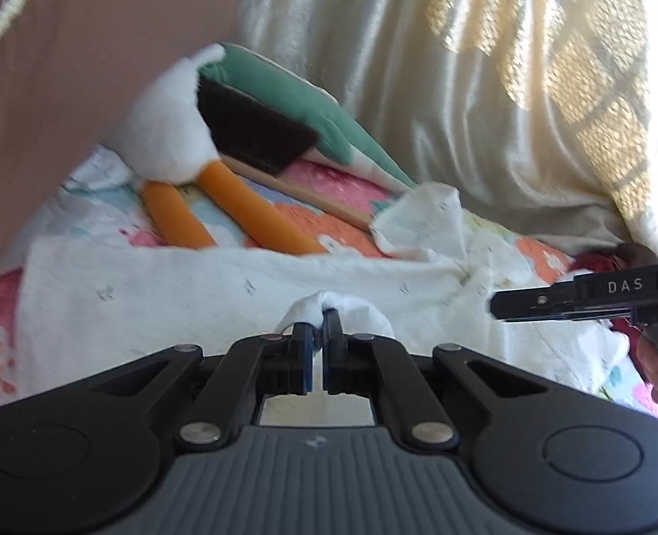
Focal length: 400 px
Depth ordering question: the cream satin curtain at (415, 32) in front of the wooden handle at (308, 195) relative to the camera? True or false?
false

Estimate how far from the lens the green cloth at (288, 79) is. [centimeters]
44.7 cm

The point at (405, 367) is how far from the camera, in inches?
3.4 in

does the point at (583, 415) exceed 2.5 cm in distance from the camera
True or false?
true

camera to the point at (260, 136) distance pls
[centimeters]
41.5 cm

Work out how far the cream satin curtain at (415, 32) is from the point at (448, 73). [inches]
4.4 in

